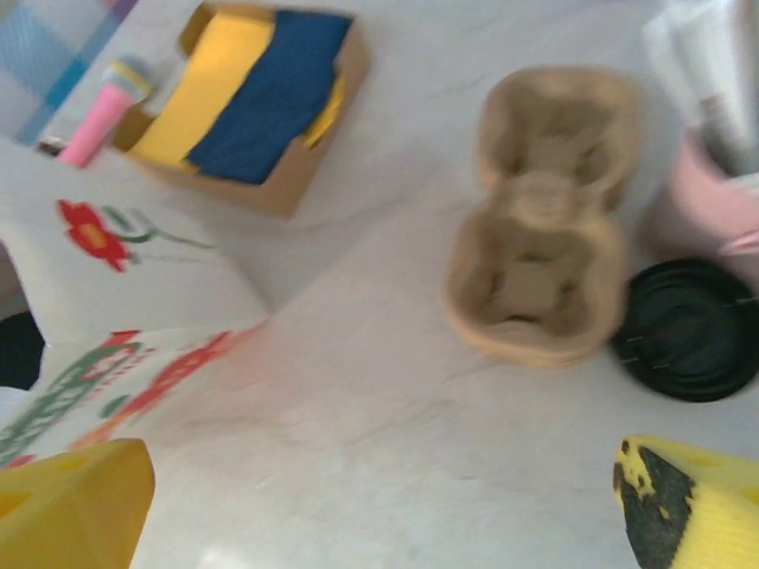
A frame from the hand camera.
Which direction, right or left, in the camera's frame, would you tell someone to slide the moulded cup carrier so it sits level with the gripper side to side?
=> left
In this frame rotated by 180 degrees, is the round black lid to the left or right of the moulded cup carrier?
=> left
Relative to the gripper in the camera image, which side does the pink cup occupy, right or left?
=> right
If the photo were a map with north at the top, would the pink cup be south of the round black lid?
=> no
